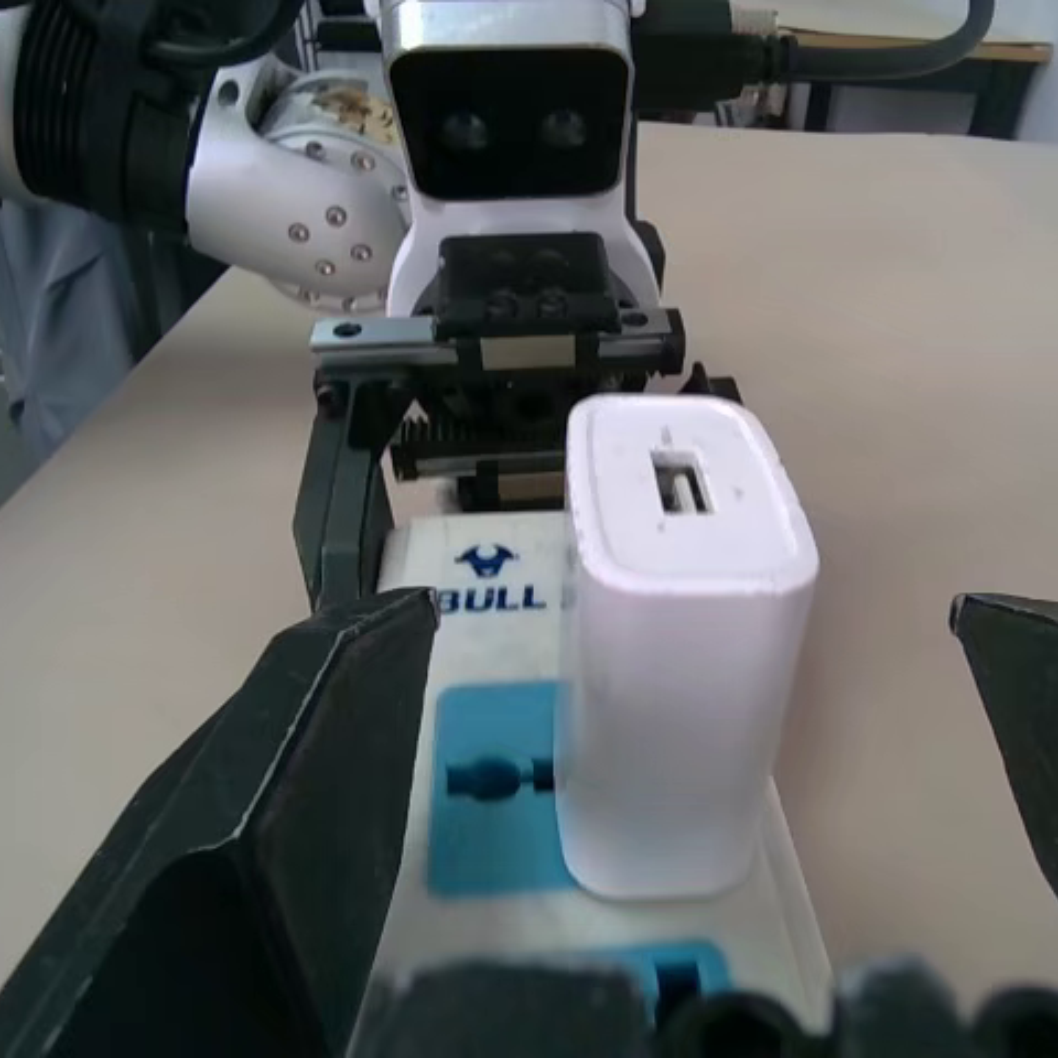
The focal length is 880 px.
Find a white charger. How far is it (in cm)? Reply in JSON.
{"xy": [695, 563], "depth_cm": 7.8}
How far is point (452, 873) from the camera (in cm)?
9.7
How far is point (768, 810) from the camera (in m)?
0.108
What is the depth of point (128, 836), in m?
0.058
